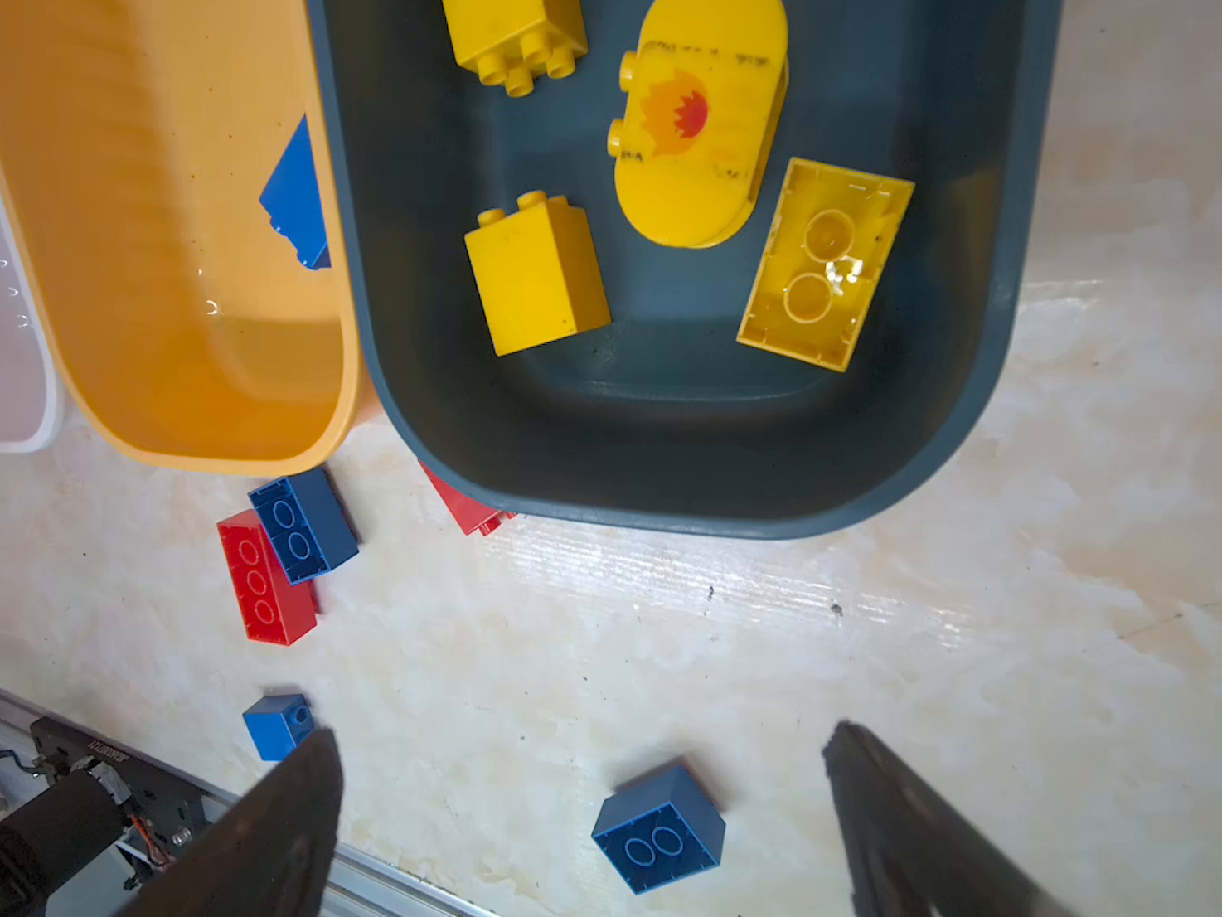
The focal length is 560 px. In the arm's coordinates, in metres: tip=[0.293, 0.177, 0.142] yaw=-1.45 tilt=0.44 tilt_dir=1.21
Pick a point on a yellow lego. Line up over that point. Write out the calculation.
Yellow lego: at (839, 209)
Spot straight below the gripper: (710, 496)
Gap right in the picture ≈ 0.033 m
Gap up in the picture ≈ 0.091 m
Picture right, in the arm's axes = (cos(yaw), sin(yaw)) = (cos(-1.45), sin(-1.45)) = (0.121, -0.993)
Picture up, in the arm's axes = (-sin(yaw), cos(yaw)) = (0.993, 0.121)
Move = gap right × picture right + gap up × picture up = 0.033 × (0.121, -0.993) + 0.091 × (0.993, 0.121) = (0.094, -0.022) m
Target = tip + move = (0.293, 0.177) + (0.094, -0.022) = (0.387, 0.155) m
Distance to move = √(0.094² + (-0.022)²) = 0.097 m
Lined up before moving (within 0.02 m)? 0.097 ≥ 0.02, so no
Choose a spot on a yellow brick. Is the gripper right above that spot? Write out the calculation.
Yellow brick: at (513, 12)
Spot straight below the gripper: (710, 496)
Gap right in the picture ≈ -0.057 m
Gap up in the picture ≈ 0.142 m
Picture right, in the arm's axes = (cos(yaw), sin(yaw)) = (cos(-1.45), sin(-1.45)) = (0.121, -0.993)
Picture up, in the arm's axes = (-sin(yaw), cos(yaw)) = (0.993, 0.121)
Move = gap right × picture right + gap up × picture up = -0.057 × (0.121, -0.993) + 0.142 × (0.993, 0.121) = (0.134, 0.074) m
Target = tip + move = (0.293, 0.177) + (0.134, 0.074) = (0.427, 0.251) m
Distance to move = √(0.134² + 0.074²) = 0.153 m
Lined up (within 0.02 m)? 0.153 ≥ 0.02, so no
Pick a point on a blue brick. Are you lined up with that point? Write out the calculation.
Blue brick: at (662, 827)
Spot straight below the gripper: (710, 496)
Gap right in the picture ≈ -0.009 m
Gap up in the picture ≈ -0.134 m
Picture right, in the arm's axes = (cos(yaw), sin(yaw)) = (cos(-1.45), sin(-1.45)) = (0.121, -0.993)
Picture up, in the arm's axes = (-sin(yaw), cos(yaw)) = (0.993, 0.121)
Move = gap right × picture right + gap up × picture up = -0.009 × (0.121, -0.993) + (-0.134) × (0.993, 0.121) = (-0.134, -0.007) m
Target = tip + move = (0.293, 0.177) + (-0.134, -0.007) = (0.159, 0.170) m
Distance to move = √((-0.134)² + (-0.007)²) = 0.134 m
Lined up (within 0.02 m)? 0.134 ≥ 0.02, so no
